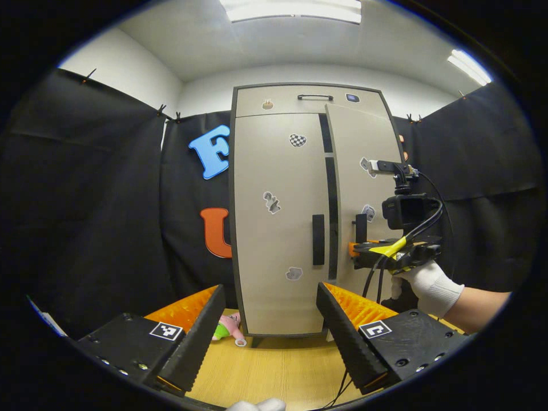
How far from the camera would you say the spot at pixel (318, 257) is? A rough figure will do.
About 45 centimetres
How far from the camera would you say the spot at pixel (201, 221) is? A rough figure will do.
About 88 centimetres
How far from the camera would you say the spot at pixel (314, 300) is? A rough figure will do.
About 46 centimetres
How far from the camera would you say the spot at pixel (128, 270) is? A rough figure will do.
About 58 centimetres
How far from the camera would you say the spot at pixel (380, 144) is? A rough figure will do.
About 43 centimetres
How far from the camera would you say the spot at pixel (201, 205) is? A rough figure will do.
About 89 centimetres
